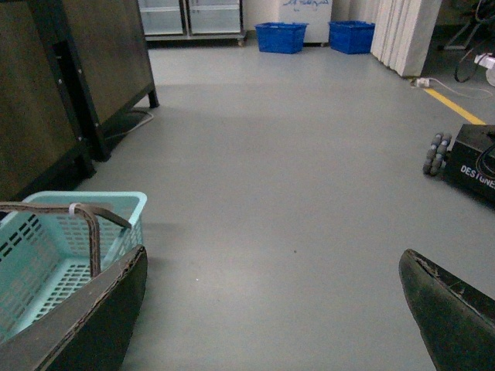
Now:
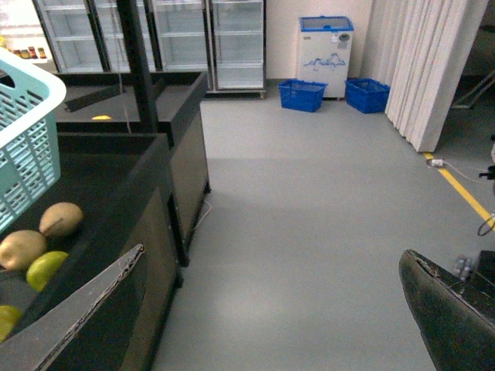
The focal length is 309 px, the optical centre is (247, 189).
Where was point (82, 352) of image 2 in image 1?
on the gripper
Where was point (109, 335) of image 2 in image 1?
on the gripper
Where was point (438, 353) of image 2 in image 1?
on the gripper
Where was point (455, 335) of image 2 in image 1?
on the gripper
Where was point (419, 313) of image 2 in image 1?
on the gripper
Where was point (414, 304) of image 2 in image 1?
on the gripper
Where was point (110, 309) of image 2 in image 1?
on the gripper
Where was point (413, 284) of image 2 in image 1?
on the gripper
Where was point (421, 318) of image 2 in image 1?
on the gripper
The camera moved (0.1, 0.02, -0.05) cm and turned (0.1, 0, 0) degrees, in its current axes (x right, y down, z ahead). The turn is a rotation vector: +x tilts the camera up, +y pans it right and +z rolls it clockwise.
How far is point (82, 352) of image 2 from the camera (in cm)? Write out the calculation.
Same point in image 1: it moves with the camera, so can't triangulate
Depth by eye ≈ 6.7 cm
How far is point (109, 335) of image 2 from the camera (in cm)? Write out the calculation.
Same point in image 1: it moves with the camera, so can't triangulate
Depth by eye ≈ 7.7 cm
